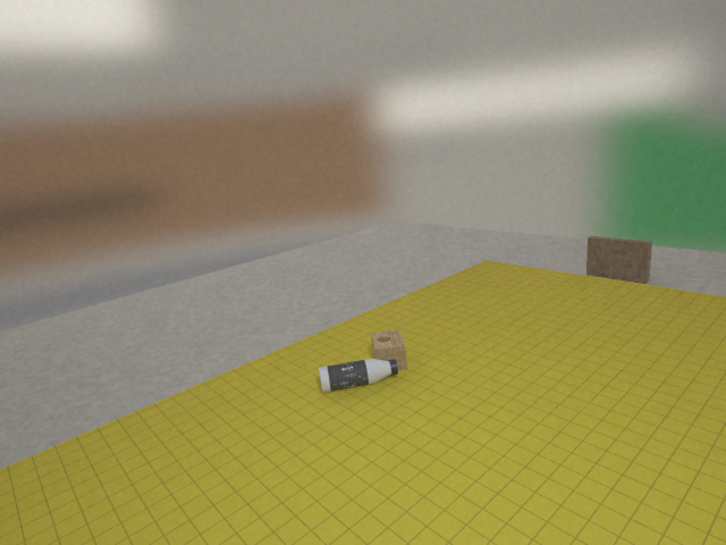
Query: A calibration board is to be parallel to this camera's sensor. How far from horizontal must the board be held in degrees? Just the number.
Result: 73
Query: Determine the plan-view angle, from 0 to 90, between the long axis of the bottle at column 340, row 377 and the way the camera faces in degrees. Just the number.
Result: 82
